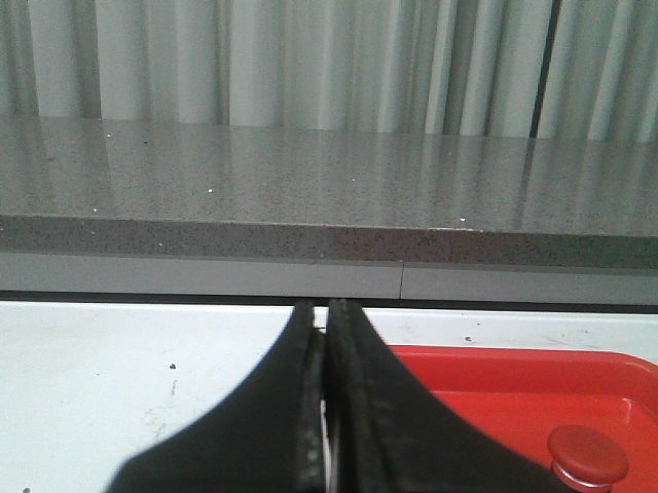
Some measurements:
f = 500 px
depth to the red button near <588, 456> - 255 millimeters
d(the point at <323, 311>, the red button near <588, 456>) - 313 millimeters
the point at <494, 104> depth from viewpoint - 1065 millimeters
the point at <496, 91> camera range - 1057 millimeters
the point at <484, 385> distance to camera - 415 millimeters
